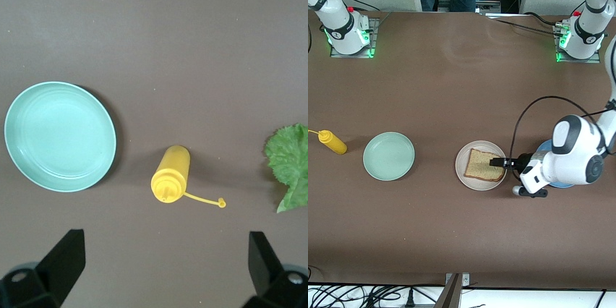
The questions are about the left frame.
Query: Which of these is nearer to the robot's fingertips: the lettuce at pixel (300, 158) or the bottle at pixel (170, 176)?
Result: bottle
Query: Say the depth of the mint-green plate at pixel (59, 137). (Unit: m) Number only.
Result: 0.505
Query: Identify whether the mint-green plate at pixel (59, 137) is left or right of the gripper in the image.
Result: left
